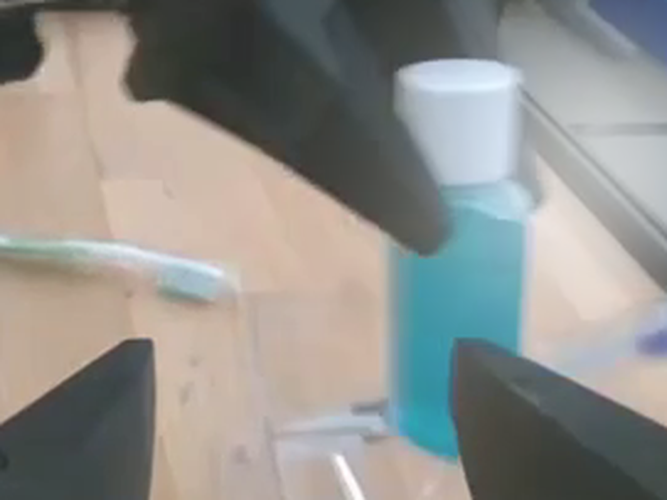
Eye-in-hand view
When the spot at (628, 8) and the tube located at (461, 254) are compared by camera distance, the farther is the spot at (628, 8).
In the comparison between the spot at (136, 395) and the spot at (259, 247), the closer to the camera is the spot at (136, 395).
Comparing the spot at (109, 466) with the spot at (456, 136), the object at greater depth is the spot at (456, 136).
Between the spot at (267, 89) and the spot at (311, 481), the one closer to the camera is the spot at (267, 89).
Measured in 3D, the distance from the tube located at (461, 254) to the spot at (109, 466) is 10.5 cm.
